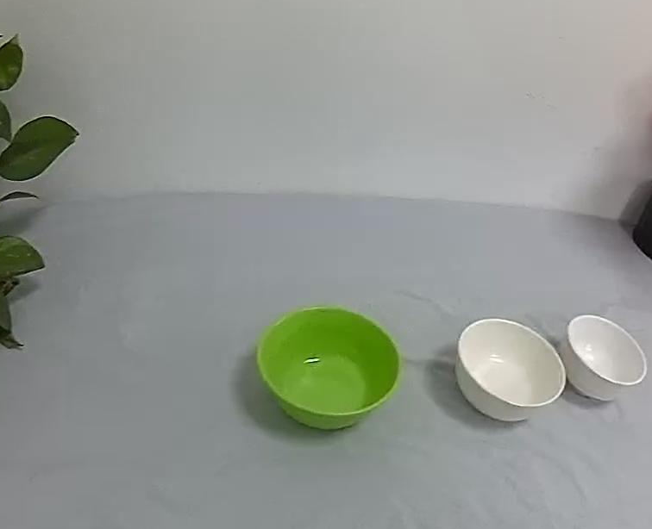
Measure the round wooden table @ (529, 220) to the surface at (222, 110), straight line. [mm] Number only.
Not visible.
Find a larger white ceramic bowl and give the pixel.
(510, 370)
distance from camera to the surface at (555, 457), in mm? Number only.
425
